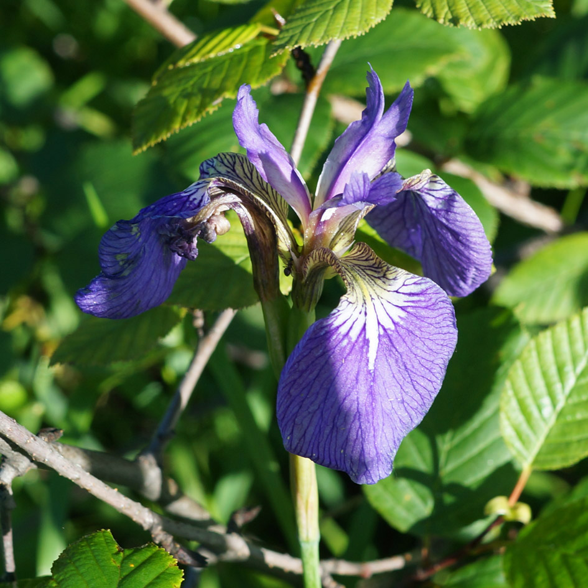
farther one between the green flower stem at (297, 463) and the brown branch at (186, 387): the brown branch
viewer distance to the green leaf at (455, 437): 8 inches
